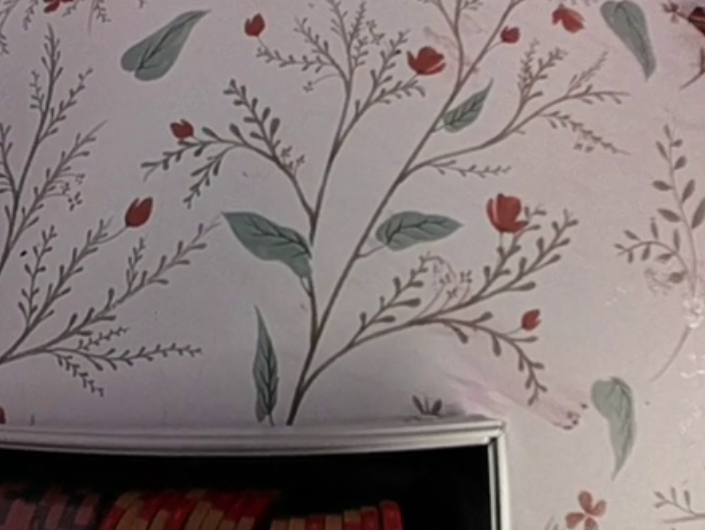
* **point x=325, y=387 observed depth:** 6 inches
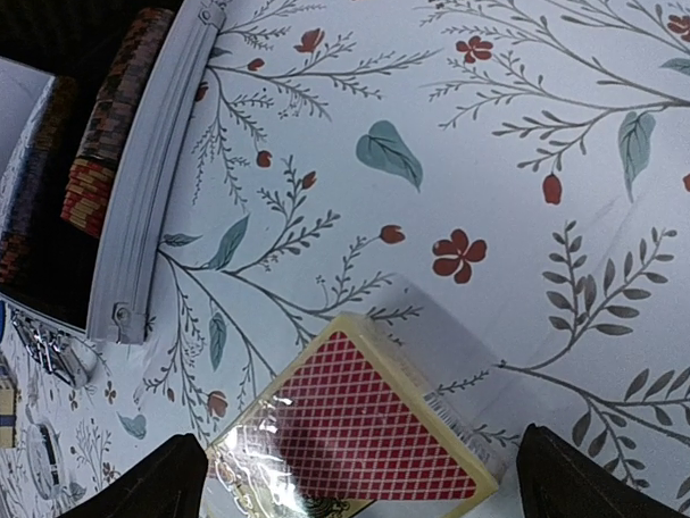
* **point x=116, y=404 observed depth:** 7 inches
